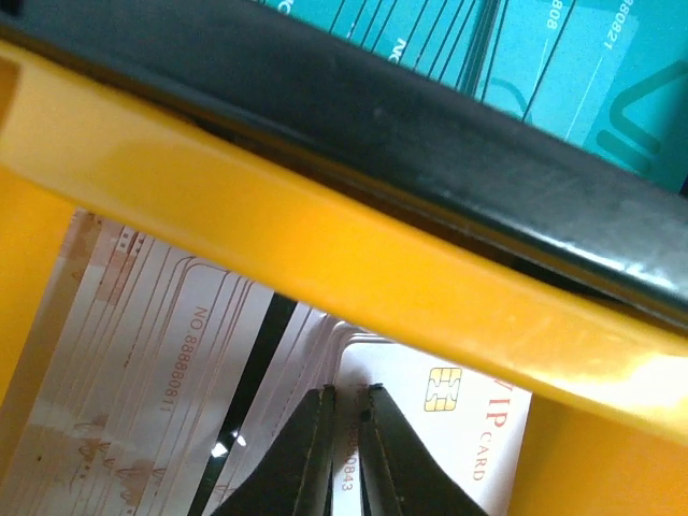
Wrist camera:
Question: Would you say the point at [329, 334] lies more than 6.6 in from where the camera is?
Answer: No.

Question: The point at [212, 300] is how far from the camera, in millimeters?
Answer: 112 mm.

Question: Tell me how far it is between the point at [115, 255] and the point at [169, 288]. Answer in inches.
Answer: 0.6 in.

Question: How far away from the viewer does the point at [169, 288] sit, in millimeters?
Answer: 111 mm.

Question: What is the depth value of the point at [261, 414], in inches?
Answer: 4.6 in.

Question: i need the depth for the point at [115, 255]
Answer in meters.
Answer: 0.109 m.

